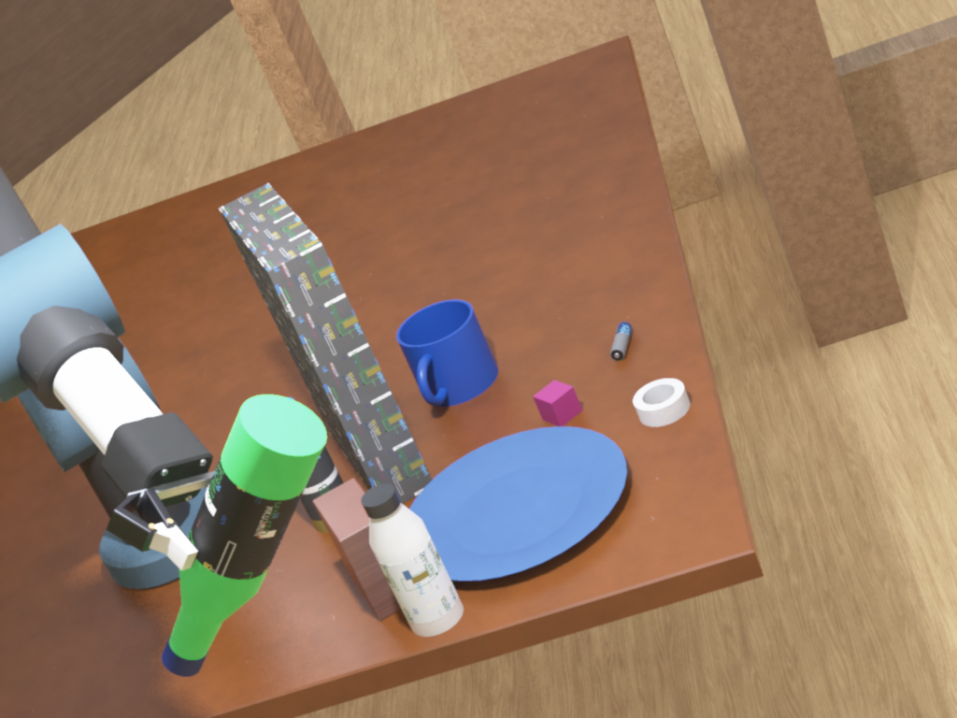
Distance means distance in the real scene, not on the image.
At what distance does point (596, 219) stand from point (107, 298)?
84.7 cm

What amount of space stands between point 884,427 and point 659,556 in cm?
134.9

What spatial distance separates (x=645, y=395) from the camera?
171.0 centimetres

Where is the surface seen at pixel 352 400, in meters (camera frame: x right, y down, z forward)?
(-0.115, 0.038, 1.678)

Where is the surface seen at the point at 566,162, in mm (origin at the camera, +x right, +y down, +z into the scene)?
(109, -242, 2248)

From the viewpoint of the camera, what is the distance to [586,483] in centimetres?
164.3

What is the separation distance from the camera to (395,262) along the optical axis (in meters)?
2.19

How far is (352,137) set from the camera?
2.58m

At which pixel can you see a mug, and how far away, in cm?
[448,352], 182.5 cm

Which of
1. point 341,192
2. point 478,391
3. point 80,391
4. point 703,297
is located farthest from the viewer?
point 703,297

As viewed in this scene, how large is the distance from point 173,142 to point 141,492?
12.804 ft

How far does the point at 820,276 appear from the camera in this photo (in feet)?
9.73

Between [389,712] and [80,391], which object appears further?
[389,712]

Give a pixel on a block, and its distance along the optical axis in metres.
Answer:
(557, 403), 1.739 metres

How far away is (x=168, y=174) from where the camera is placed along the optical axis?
15.952ft

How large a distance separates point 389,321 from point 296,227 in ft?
1.37

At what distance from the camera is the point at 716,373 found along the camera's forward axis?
3.09 metres

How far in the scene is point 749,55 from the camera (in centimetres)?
277.4

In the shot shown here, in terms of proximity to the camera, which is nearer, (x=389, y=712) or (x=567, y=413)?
(x=567, y=413)
